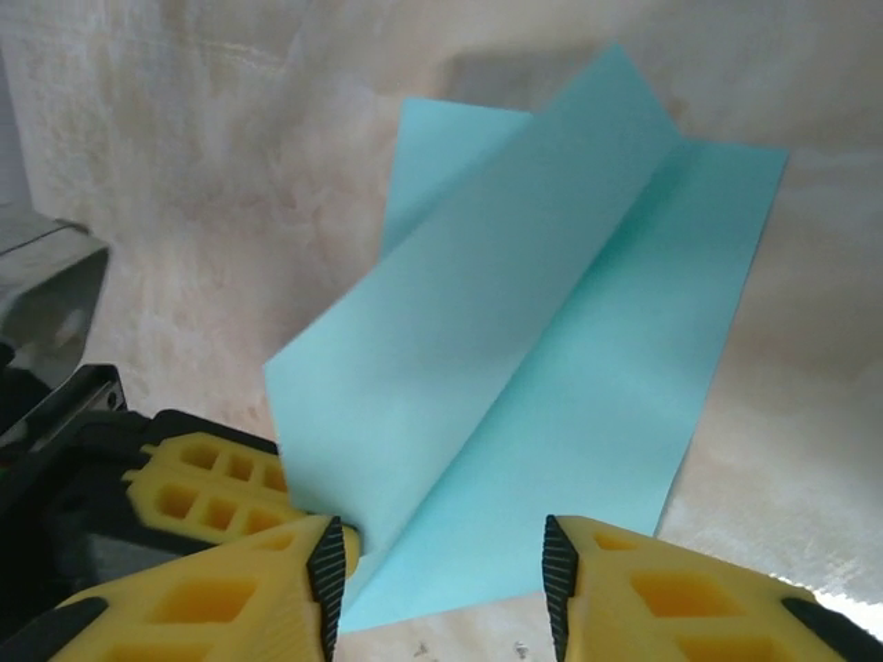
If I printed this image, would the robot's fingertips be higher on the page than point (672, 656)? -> yes
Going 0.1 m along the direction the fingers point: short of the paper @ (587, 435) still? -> no
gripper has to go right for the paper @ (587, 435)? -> yes
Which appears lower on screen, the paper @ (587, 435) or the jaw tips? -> the jaw tips
